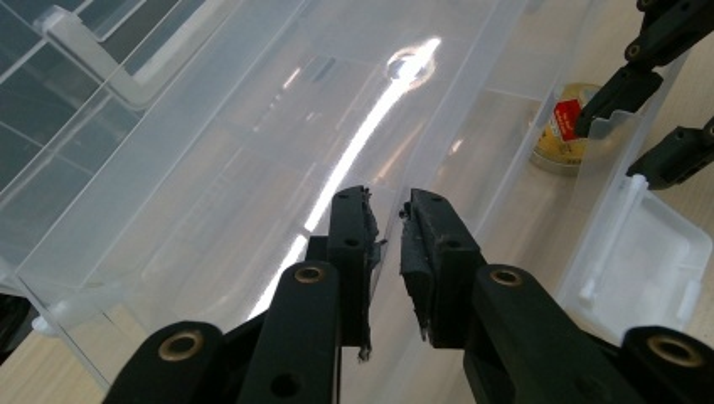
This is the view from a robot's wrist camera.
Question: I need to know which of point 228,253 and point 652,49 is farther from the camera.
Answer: point 228,253

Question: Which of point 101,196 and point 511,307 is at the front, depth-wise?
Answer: point 511,307

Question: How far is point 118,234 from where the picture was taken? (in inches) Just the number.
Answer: 13.8

